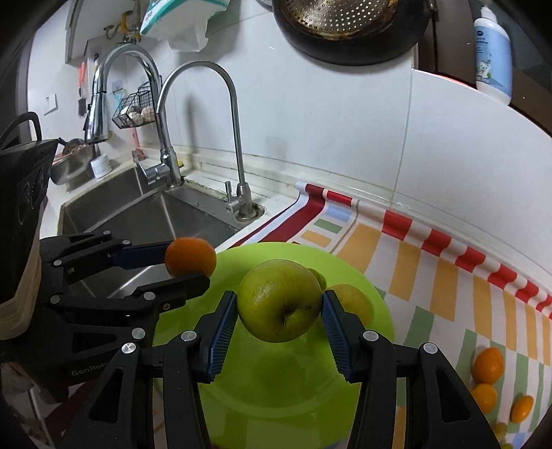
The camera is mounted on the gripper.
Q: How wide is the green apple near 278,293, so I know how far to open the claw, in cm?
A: 4.5 cm
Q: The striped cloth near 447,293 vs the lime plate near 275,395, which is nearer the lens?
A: The lime plate
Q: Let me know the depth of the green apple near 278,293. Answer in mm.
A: 102 mm
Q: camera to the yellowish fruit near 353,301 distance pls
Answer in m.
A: 0.156 m
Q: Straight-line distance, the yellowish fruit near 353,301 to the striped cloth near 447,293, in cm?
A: 16.3 cm
